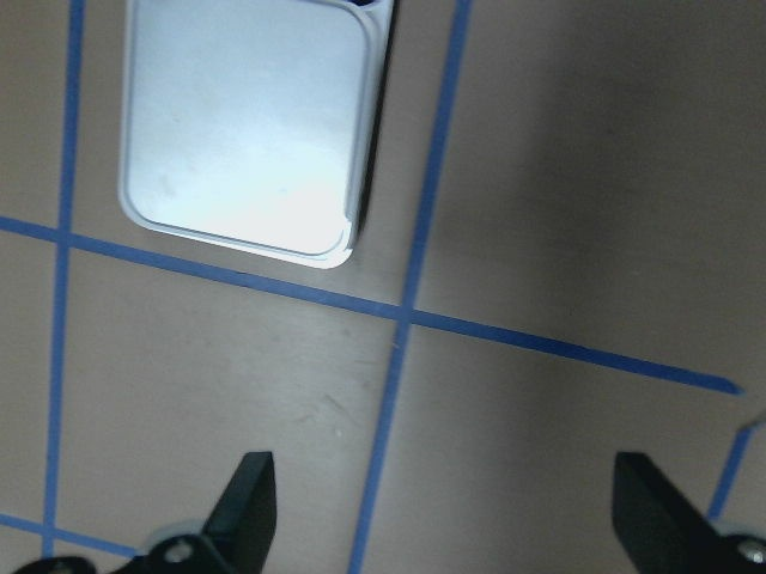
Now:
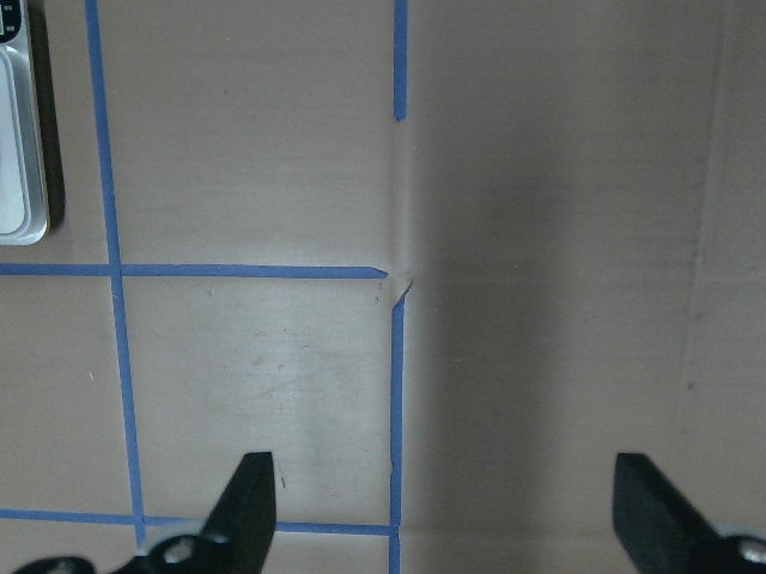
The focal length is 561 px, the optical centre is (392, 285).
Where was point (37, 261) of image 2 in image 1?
[311, 284]
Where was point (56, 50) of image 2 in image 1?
[416, 37]
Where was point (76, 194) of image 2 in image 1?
[385, 215]
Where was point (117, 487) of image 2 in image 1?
[326, 559]
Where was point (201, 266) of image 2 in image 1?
[513, 330]
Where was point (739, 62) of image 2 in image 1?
out of view
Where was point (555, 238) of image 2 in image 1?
out of view
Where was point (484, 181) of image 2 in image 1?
out of view
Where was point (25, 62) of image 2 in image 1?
[383, 45]
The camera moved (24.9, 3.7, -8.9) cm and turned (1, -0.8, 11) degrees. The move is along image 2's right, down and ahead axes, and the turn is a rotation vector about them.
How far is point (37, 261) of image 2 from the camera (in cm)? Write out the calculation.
In image 1: (311, 284)
Lens distortion: small
Corrected for the turn = (311, 284) rotated by (-1, 0.8, -11) degrees = (321, 308)
Disparity in x = 321 − 37 = 284 px
Pixels from centre = 321 − 392 = -71 px
Depth = (focal length × move right − pixels from centre × move ahead) / disparity = (561 × 24.9 − (-71) × (-8.9)) / 284 = (13968.9 − 631.9) / 284 = 13337 / 284 = 47.0 cm
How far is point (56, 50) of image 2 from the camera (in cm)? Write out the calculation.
In image 1: (416, 37)
Lens distortion: small
Corrected for the turn = (416, 37) rotated by (-1, 0.8, -11) degrees = (377, 48)
Disparity in x = 377 − 56 = 321 px
Pixels from centre = 377 − 392 = -15 px
Depth = (focal length × move right − pixels from centre × move ahead) / disparity = (561 × 24.9 − (-15) × (-8.9)) / 321 = (13968.9 − 133.5) / 321 = 13835.4 / 321 = 43.1 cm
